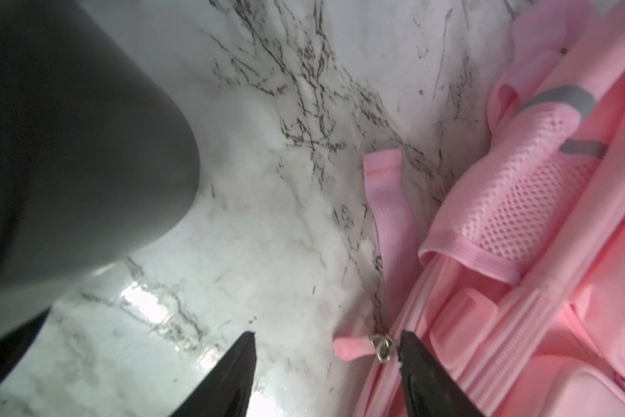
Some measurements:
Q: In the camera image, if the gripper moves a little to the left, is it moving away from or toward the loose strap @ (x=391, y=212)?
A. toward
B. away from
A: B. away from
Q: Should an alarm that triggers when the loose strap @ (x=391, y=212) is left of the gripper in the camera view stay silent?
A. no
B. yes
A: B. yes
